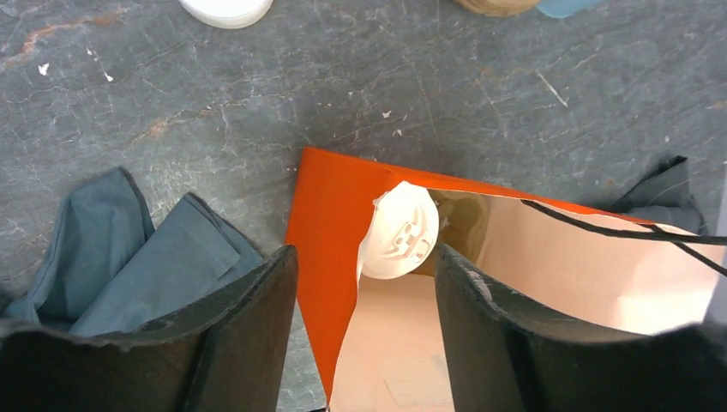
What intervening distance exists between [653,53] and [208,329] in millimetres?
672

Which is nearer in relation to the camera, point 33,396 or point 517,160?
point 33,396

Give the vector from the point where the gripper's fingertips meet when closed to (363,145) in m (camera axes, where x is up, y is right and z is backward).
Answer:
(0.087, -0.005, -0.264)

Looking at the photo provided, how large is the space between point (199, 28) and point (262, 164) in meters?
0.14

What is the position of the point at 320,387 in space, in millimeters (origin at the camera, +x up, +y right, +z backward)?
(-217, -59, -444)

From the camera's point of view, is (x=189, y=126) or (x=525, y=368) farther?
(x=189, y=126)

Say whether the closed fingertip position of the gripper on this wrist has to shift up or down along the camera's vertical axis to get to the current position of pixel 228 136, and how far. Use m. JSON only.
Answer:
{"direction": "up", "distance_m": 0.090}

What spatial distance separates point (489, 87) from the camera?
45.0 cm

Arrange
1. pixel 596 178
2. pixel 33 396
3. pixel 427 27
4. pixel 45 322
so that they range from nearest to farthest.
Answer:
pixel 33 396, pixel 45 322, pixel 427 27, pixel 596 178

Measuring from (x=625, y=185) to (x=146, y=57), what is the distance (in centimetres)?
62.9

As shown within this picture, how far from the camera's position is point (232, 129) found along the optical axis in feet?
1.21

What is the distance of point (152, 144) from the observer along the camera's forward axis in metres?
0.35

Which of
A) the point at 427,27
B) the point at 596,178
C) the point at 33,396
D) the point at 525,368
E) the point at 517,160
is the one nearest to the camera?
the point at 33,396

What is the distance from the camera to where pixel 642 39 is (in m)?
0.51

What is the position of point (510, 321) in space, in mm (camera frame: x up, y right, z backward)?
(-23, 29, -75)

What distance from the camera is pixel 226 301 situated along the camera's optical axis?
0.09 metres

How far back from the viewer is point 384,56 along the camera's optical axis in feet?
1.33

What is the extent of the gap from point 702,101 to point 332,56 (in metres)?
0.58

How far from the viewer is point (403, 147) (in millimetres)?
428

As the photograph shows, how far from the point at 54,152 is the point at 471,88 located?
0.43 m

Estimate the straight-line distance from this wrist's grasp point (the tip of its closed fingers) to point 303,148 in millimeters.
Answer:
260

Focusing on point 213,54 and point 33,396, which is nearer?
point 33,396

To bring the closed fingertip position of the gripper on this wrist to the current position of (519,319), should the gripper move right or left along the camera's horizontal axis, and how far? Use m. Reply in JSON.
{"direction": "right", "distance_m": 0.034}

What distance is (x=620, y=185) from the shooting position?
21.29 inches

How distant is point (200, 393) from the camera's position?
0.06 meters

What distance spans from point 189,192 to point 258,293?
1.013ft

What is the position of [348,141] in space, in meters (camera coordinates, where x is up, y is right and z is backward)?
(0.072, -0.023, -0.407)
